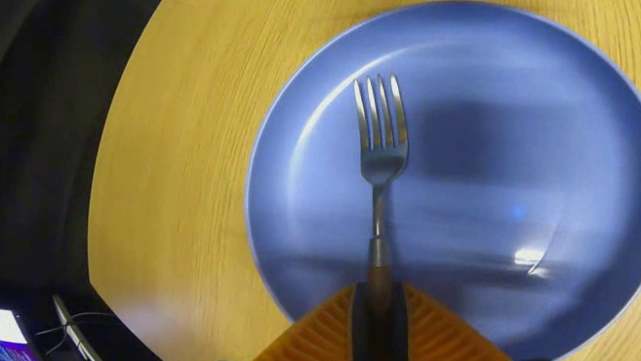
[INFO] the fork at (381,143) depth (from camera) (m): 0.155
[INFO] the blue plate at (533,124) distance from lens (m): 0.120
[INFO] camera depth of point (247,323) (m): 0.210
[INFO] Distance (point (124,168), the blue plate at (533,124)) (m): 0.399
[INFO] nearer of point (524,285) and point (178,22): point (524,285)
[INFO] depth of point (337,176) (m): 0.167
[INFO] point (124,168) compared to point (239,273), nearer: point (239,273)
